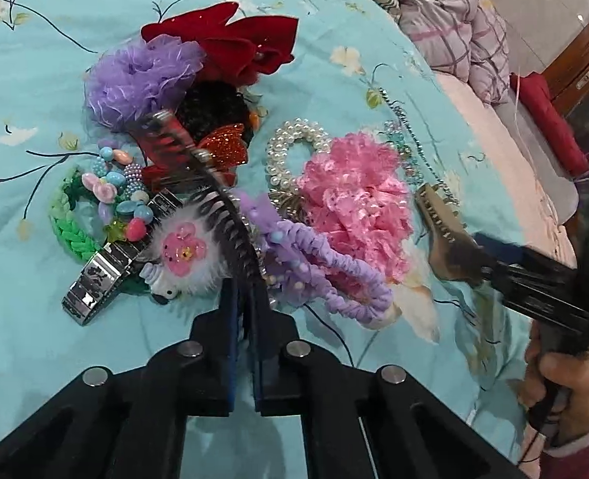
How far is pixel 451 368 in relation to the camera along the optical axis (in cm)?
19.2

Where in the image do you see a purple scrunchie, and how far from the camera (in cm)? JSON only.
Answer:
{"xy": [142, 81], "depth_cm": 14.3}

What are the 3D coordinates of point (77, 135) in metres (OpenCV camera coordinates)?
(-0.133, -0.063, 0.149)

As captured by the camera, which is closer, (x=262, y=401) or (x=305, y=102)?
(x=262, y=401)

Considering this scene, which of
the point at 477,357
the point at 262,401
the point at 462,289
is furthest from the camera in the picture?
the point at 462,289

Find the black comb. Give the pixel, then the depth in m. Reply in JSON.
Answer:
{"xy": [217, 201], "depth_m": 0.130}

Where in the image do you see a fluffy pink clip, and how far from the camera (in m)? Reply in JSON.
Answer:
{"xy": [184, 251], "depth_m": 0.130}

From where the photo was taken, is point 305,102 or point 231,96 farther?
point 305,102

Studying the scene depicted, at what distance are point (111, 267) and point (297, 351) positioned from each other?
94mm

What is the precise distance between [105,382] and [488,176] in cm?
52.1

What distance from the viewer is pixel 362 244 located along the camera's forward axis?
15.7 centimetres

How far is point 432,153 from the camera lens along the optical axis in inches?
13.21

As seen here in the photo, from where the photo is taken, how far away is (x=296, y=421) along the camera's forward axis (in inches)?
5.31

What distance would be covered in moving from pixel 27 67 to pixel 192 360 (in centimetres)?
23.4

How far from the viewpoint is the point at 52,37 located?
0.484 ft

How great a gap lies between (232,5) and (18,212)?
0.706 feet

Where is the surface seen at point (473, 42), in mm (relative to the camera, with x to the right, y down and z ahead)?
(637, -615, 752)

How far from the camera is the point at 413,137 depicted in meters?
0.325

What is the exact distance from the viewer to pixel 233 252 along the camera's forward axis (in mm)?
127

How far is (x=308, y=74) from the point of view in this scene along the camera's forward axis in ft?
0.842

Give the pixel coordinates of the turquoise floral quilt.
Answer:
(7, 6)
